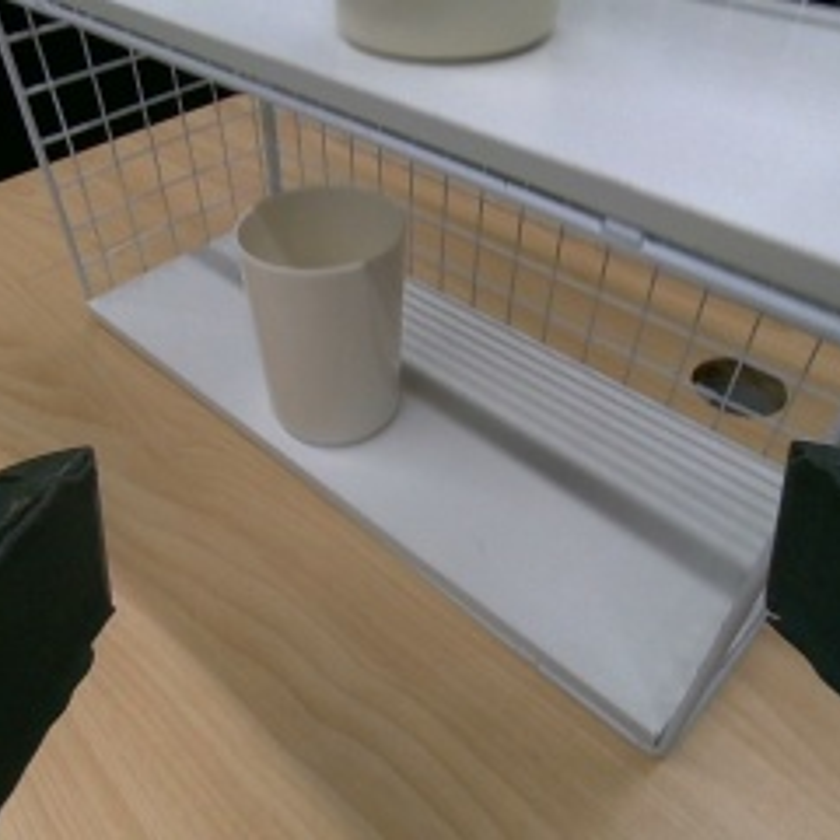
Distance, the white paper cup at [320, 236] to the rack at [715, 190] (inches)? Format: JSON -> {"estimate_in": 8.4}
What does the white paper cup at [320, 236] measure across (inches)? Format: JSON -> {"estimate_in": 2.5}
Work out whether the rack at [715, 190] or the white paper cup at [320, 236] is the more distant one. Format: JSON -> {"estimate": "white paper cup"}
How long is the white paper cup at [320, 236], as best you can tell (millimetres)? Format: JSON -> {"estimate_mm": 115}
